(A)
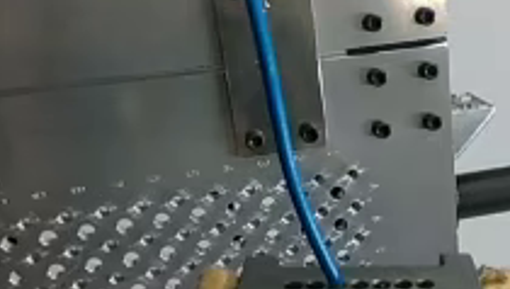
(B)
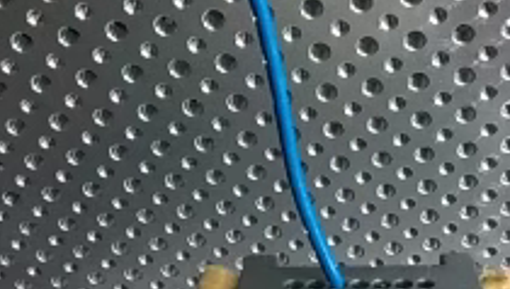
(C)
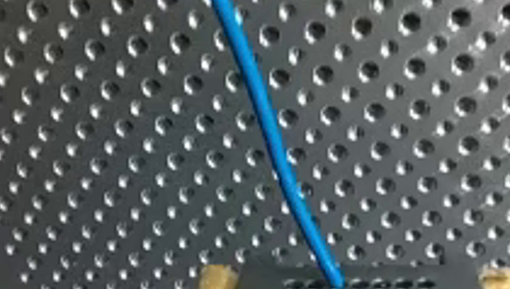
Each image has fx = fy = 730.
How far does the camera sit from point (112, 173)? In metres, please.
0.372m
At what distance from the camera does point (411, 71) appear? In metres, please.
0.307m
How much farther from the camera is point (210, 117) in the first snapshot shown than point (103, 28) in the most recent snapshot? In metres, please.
0.072m
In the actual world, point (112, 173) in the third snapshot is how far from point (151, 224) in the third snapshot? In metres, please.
0.033m
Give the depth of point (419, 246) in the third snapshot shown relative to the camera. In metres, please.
0.351m
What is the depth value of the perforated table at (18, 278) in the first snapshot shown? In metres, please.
0.422m
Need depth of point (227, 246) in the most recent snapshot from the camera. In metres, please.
0.380m
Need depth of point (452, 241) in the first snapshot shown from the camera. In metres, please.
0.432m
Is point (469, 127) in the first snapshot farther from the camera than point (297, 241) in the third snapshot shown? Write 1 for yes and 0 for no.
1
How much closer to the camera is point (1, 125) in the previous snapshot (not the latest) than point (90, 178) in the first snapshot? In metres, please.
0.064m
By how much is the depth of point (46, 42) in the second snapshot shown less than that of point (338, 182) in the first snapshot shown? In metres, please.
0.101m
